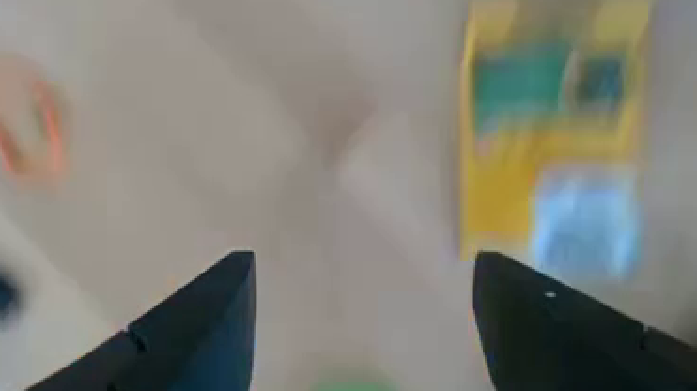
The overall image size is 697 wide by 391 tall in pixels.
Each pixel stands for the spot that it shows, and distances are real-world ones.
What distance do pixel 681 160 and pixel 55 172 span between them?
29.4cm

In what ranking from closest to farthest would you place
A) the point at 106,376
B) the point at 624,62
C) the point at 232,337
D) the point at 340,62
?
the point at 106,376, the point at 232,337, the point at 624,62, the point at 340,62

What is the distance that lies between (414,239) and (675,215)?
4.43 inches

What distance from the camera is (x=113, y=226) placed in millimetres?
304

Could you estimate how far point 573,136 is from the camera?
0.854 ft

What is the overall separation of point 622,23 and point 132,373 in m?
0.26

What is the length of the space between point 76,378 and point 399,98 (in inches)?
9.05

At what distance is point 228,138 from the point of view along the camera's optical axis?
0.949 feet

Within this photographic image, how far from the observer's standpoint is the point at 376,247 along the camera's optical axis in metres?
0.29

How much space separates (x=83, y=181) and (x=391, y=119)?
0.16 metres

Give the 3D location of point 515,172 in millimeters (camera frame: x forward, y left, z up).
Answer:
(266, -71, 10)

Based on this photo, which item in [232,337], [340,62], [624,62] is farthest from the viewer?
[340,62]

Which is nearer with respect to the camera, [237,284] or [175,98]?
[237,284]

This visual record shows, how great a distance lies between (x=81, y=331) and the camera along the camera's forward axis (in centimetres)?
31.5

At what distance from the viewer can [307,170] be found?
287 millimetres

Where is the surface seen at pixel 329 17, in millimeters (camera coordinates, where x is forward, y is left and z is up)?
(275, 9, 81)

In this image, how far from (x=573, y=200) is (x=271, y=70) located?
5.75 inches

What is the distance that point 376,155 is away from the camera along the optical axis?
0.28 meters

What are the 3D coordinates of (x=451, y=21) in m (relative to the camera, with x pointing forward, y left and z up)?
(0.268, -0.045, 0.077)

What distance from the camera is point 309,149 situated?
28.5cm

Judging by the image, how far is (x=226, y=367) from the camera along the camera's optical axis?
83 millimetres

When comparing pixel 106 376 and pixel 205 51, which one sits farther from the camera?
pixel 205 51

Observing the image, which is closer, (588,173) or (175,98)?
(588,173)
